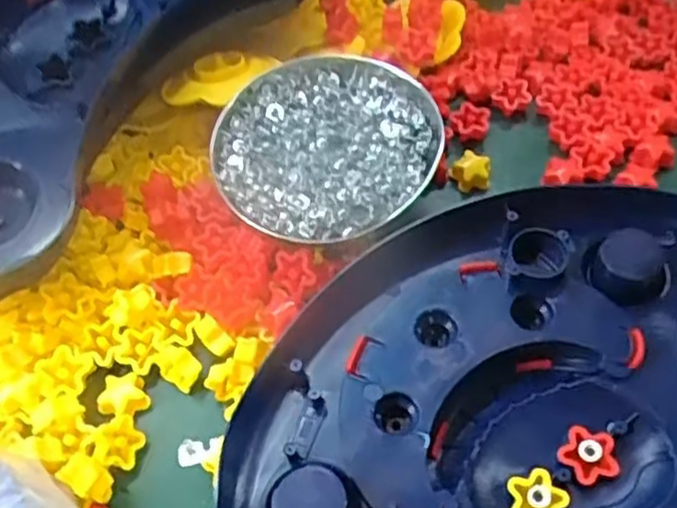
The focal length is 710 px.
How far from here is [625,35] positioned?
1.608 ft

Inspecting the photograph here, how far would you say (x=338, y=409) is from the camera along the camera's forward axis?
1.133 ft

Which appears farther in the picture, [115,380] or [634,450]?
[115,380]

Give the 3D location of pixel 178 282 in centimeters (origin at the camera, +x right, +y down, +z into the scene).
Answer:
(-8.8, 1.6, 39.5)

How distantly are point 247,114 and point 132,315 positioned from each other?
0.439 feet

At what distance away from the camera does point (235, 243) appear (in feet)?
1.317

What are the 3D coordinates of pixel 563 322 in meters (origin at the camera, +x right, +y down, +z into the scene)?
(0.113, 0.034, 0.358)

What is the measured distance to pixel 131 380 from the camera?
380 mm

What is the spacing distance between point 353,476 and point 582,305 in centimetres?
14.4

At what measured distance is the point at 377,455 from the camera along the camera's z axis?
32.9 centimetres

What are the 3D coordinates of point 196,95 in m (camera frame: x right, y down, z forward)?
(-0.086, -0.096, 0.430)

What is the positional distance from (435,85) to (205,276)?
19.9cm

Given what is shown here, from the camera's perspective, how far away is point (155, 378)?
0.391 meters

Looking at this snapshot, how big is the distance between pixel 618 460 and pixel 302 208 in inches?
7.89

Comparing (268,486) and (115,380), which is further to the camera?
(115,380)

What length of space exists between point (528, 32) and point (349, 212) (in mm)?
201

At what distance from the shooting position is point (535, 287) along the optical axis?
367mm

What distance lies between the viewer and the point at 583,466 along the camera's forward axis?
330 mm

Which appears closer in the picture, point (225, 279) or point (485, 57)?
point (225, 279)

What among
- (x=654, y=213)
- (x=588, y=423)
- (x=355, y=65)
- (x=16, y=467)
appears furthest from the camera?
(x=355, y=65)

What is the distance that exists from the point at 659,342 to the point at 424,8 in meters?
0.260

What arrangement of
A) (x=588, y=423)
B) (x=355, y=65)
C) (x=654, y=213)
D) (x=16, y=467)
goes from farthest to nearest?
(x=355, y=65) > (x=654, y=213) > (x=588, y=423) > (x=16, y=467)

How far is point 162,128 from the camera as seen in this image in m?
0.468
